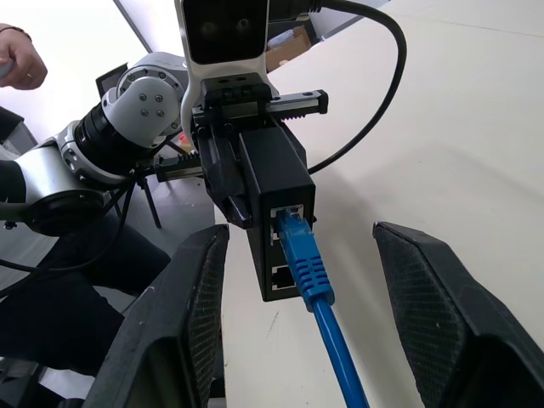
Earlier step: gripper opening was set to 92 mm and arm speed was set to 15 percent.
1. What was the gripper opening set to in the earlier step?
The gripper opening was set to 92 mm.
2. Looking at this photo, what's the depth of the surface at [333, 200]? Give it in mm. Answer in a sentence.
From where the picture was taken, the surface at [333, 200] is about 301mm away.
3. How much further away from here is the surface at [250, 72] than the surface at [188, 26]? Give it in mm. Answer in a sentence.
The front-to-back separation from the surface at [188, 26] back to the surface at [250, 72] is 33mm.
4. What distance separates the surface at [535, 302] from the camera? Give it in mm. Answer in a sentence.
The estimated depth of the surface at [535, 302] from the camera is 174mm.
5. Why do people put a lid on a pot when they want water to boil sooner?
A lid traps heat and steam, so the water heats up faster.
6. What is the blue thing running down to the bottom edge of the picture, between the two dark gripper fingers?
A blue network cable
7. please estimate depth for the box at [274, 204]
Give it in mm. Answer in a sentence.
The camera is separated from the box at [274, 204] by 118mm.
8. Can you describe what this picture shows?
A robot arm's gripper holds a black box with a blue network cable plugged into it over a white table, while the dark fingers of another gripper are open in the foreground.
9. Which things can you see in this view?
I can see a robot arm with a gripper, a black box with ports, a blue cable, black cables, a white table, dark gripper fingers and part of a person.
